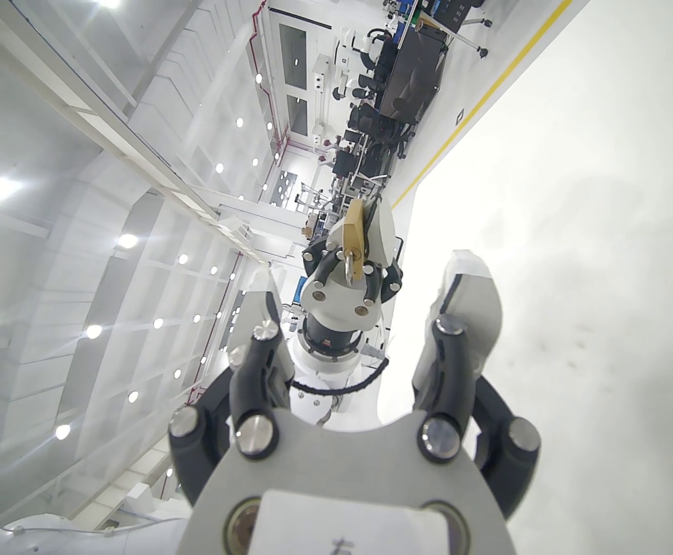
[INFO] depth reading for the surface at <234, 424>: 7 cm
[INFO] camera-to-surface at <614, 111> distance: 22 cm
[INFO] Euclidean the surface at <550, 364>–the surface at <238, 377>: 27 cm
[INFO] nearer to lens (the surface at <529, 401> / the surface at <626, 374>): the surface at <626, 374>
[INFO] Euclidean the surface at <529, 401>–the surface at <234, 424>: 27 cm
